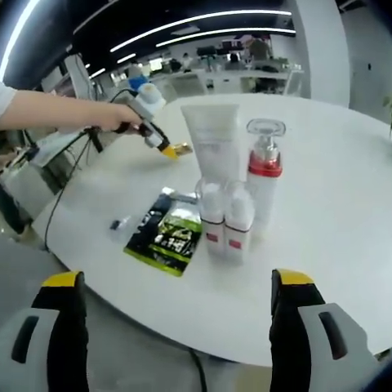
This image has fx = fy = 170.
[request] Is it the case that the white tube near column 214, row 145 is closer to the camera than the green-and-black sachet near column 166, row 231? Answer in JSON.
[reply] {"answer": true}
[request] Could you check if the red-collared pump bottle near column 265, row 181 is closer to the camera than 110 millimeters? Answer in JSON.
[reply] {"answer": false}
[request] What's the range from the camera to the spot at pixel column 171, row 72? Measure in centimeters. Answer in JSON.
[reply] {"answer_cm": 405.3}
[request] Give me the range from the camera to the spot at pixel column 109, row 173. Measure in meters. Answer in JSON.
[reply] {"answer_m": 0.484}
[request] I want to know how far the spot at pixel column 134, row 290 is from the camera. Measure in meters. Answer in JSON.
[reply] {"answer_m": 0.215}
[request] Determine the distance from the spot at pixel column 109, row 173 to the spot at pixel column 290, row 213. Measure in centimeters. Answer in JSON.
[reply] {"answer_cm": 49.1}
